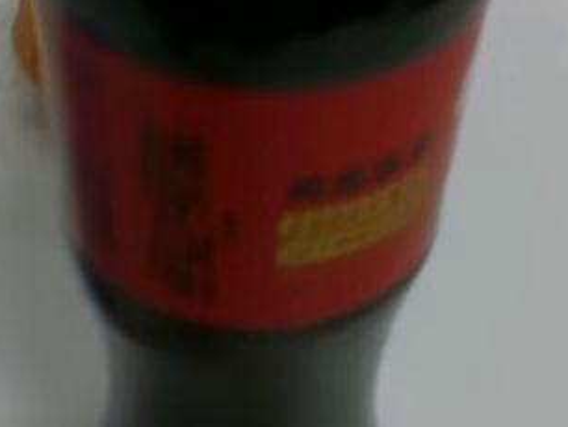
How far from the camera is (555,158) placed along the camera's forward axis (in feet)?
1.26

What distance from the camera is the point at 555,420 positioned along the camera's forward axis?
0.30 meters

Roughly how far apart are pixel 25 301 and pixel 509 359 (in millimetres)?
140

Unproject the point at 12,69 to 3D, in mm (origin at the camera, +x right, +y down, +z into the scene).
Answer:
(-95, -50, 393)

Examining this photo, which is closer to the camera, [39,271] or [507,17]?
[39,271]

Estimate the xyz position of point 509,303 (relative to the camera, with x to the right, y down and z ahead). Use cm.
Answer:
(6.7, 2.7, 33.5)

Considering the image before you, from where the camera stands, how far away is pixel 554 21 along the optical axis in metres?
0.44

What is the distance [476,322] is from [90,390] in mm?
113

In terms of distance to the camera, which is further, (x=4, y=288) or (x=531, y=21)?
(x=531, y=21)

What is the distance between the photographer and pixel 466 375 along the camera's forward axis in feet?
1.03

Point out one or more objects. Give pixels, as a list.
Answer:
- bottle (260, 182)

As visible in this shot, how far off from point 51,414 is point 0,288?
1.89 inches

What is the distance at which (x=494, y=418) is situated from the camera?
11.99 inches

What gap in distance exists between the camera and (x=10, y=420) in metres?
0.29

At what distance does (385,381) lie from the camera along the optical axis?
0.31 meters

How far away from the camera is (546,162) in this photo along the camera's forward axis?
38.3cm
